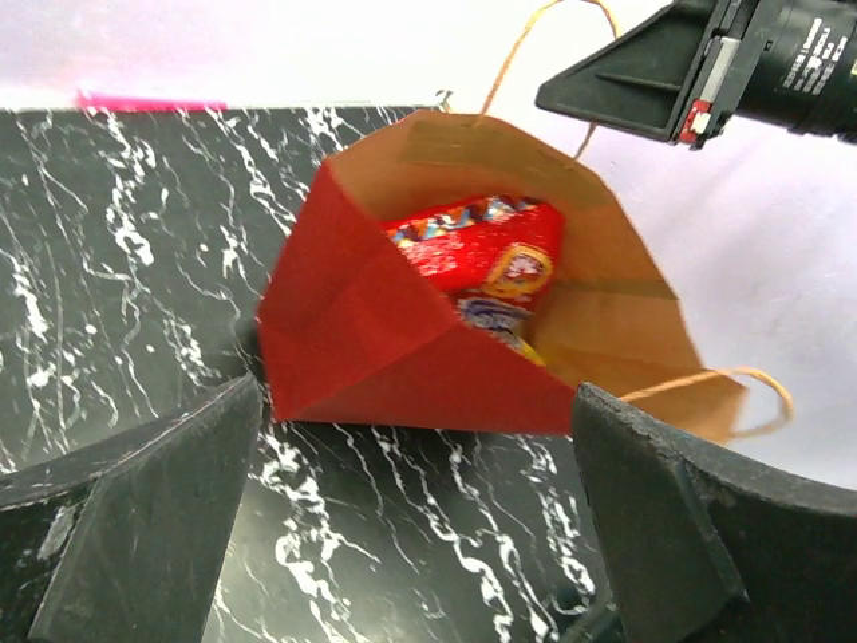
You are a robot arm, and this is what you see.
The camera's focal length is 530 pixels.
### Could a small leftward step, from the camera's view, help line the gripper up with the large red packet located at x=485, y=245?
no

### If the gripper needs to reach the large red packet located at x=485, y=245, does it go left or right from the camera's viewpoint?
right

